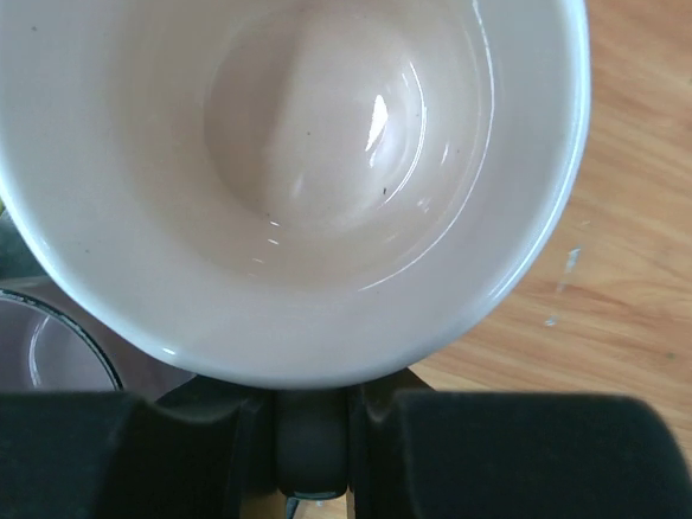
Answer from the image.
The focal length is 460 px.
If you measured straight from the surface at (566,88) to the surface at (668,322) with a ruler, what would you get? 206 mm
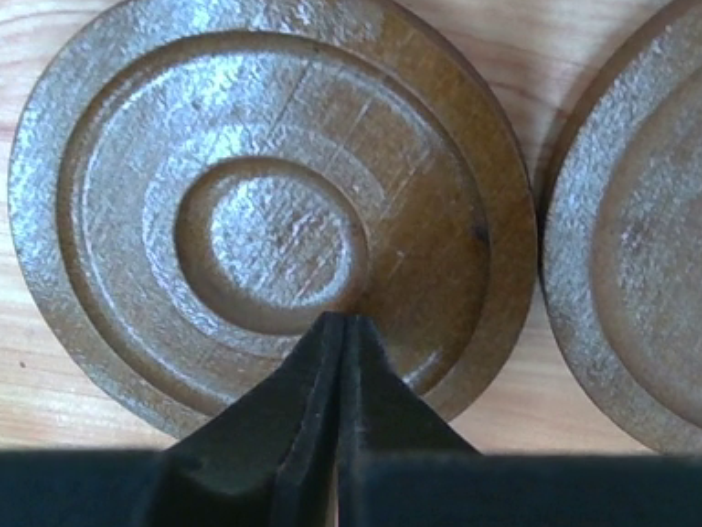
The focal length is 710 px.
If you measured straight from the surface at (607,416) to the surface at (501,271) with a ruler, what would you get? 41 mm
